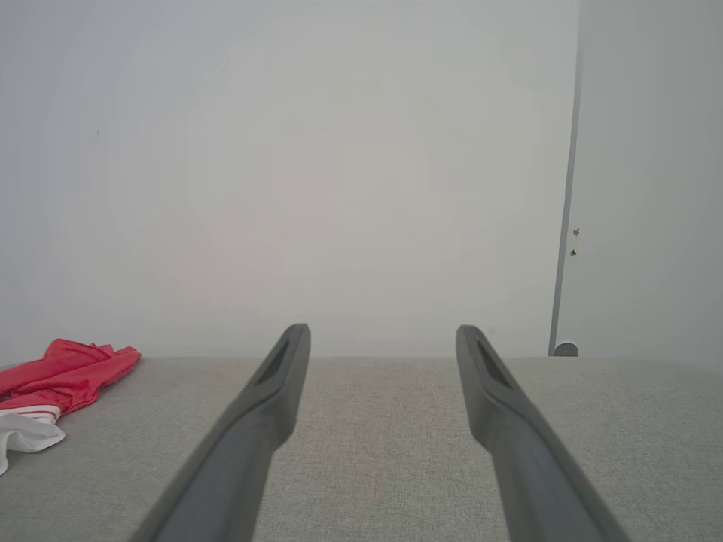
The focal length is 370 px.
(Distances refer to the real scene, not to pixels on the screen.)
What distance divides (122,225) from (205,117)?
0.244m

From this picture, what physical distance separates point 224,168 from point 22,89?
0.351 m

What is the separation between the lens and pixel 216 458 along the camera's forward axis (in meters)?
0.071

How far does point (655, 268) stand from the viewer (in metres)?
0.635

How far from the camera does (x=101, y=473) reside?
32.0cm

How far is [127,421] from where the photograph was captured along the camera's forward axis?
0.386m

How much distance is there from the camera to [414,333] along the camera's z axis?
2.183 feet

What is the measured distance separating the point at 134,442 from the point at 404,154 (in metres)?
0.492

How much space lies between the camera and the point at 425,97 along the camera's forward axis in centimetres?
54.3

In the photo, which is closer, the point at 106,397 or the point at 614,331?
the point at 106,397

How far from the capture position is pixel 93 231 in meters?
0.664

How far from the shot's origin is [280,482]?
0.295 m

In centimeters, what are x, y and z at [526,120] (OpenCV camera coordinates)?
(24.4, -22.3, 53.6)

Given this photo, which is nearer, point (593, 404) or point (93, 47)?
point (593, 404)

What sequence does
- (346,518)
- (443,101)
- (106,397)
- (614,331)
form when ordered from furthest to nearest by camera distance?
(614,331)
(443,101)
(106,397)
(346,518)

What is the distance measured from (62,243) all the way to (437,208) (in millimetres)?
666

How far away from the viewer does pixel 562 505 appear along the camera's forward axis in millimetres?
56

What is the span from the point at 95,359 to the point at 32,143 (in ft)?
1.333

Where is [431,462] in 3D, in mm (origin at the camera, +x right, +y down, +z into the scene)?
(57, 158, 302)

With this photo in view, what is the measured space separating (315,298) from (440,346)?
0.786 ft

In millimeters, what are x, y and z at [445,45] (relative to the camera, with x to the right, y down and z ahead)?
(120, -320, 519)

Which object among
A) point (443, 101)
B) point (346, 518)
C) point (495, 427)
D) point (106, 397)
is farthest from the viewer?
point (443, 101)

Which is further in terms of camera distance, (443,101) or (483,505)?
(443,101)
